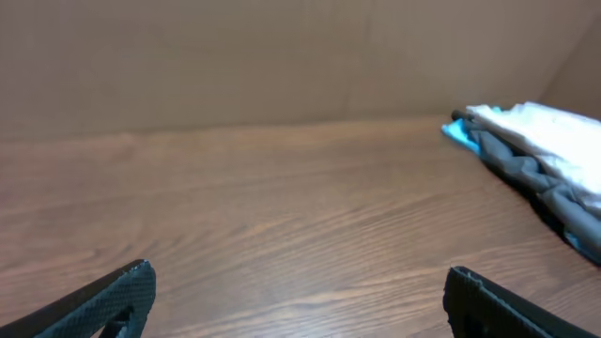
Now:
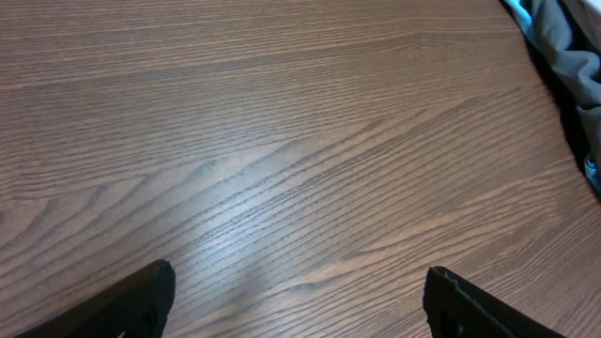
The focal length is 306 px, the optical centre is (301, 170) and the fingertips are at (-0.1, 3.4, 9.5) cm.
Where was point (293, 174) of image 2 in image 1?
[297, 235]
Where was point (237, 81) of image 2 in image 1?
[263, 188]
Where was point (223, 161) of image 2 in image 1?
[251, 225]
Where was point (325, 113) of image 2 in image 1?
[320, 203]
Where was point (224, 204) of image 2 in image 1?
[251, 249]
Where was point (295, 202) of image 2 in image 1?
[298, 251]
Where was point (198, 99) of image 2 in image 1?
[240, 196]
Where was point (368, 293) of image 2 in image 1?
[357, 317]
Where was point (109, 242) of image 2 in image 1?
[180, 265]
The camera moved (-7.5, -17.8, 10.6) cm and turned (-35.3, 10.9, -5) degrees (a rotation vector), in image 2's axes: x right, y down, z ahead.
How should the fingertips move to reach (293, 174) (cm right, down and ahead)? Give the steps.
Match in image 1: (297, 235)
Lens distortion: small
Corrected for the turn = (297, 235) rotated by (35.3, -10.9, 5) degrees = (237, 33)
Parallax in y = 33 - 174 = -141 px
Pixels from centre = 33 - 170 = -137 px
Depth = (focal length * move down - pixels from centre * move ahead) / parallax = (306 * (-17.8) - (-137) * 10.6) / (-141) = (-5446.8 - (-1452.2)) / (-141) = -3994.6 / (-141) = 28.3 cm
Right of the camera = (x - centre x) * depth / focal length = (293 - 301) * 28.3 / 306 = -0.7 cm
Down from the camera = (y - centre y) * depth / focal length = (174 - 170) * 28.3 / 306 = 0.4 cm
Offset = (right, down, depth) - fingertips = (-0.7, 0.4, 28.3) - (-0.1, 3.4, 9.5) = (-0.6, -3.0, 18.8) cm
If I closed now, would that point be between the fingertips? no
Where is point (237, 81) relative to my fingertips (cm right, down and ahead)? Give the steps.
Match in image 1: (263, 188)
Lens distortion: small
Corrected for the turn = (263, 188) rotated by (35.3, -10.9, 5) degrees = (195, -33)
Parallax in y = -33 - 81 = -114 px
Pixels from centre = -33 - 170 = -203 px
Depth = (focal length * move down - pixels from centre * move ahead) / parallax = (306 * (-17.8) - (-203) * 10.6) / (-114) = (-5446.8 - (-2151.8)) / (-114) = -3295 / (-114) = 28.9 cm
Right of the camera = (x - centre x) * depth / focal length = (237 - 301) * 28.9 / 306 = -6.0 cm
Down from the camera = (y - centre y) * depth / focal length = (81 - 170) * 28.9 / 306 = -8.4 cm
Offset = (right, down, depth) - fingertips = (-6.0, -8.4, 28.9) - (-0.1, 3.4, 9.5) = (-5.9, -11.8, 19.4) cm
If I closed now, would that point be between the fingertips? no
